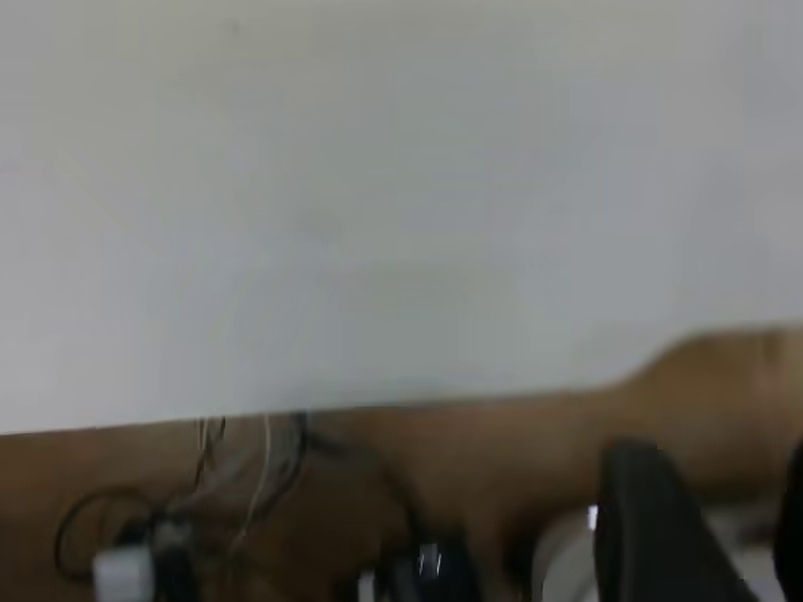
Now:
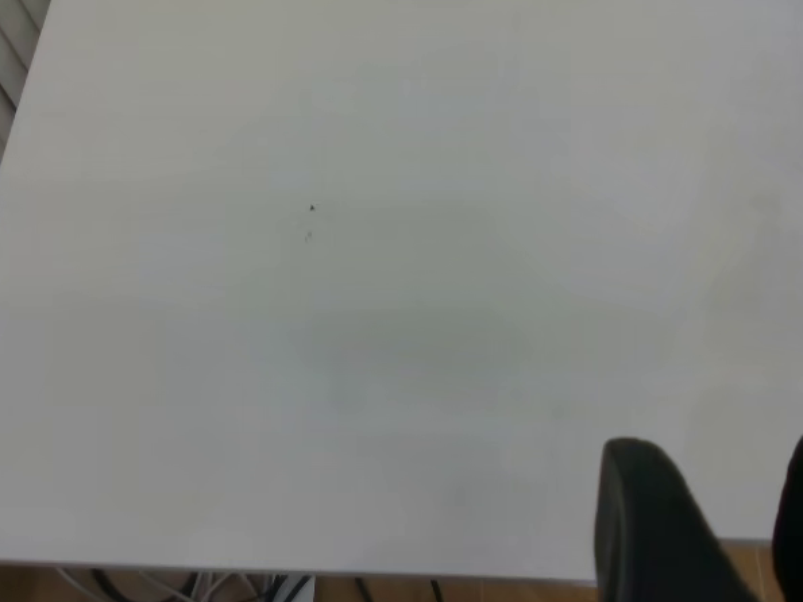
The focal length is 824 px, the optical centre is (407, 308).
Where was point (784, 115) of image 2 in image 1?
out of view
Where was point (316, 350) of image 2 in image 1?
[273, 172]
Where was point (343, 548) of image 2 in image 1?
[335, 380]
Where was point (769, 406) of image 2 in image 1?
[770, 175]
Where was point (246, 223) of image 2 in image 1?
[164, 22]
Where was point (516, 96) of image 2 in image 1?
out of view
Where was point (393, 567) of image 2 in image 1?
[387, 392]
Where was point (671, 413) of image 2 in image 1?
[664, 197]
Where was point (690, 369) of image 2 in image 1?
[685, 142]
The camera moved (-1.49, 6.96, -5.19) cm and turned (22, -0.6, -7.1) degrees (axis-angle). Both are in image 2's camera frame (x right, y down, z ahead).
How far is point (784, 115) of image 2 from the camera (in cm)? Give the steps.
Same point in image 1: out of view, so can't triangulate
Estimated depth ≈ 59.4 cm
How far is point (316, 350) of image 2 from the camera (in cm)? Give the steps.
Same point in image 1: (273, 172)
Lens distortion: small
Without the rotation = (273, 172) rotated by (-22, 0.6, 7.1) degrees = (279, 476)
Disparity in y = 476 − 350 = 126 px
Pixels from centre = 476 − 308 = 168 px
Depth = (focal length × move down − pixels from centre × move ahead) / disparity = (824 × 6.96 − 168 × (-5.19)) / 126 = (5735.04 − (-871.92)) / 126 = 6606.96 / 126 = 52.4 cm
